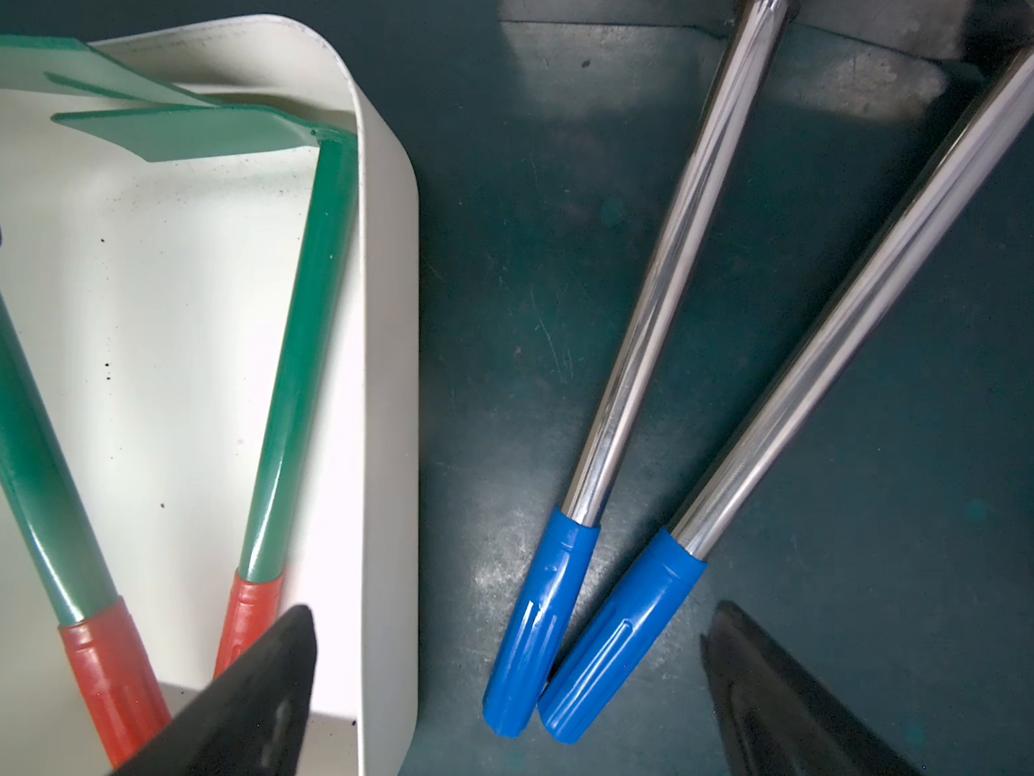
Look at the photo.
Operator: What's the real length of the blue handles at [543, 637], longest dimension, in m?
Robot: 0.117 m
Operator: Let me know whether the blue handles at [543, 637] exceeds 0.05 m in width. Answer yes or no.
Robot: No
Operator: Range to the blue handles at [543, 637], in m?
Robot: 0.230 m
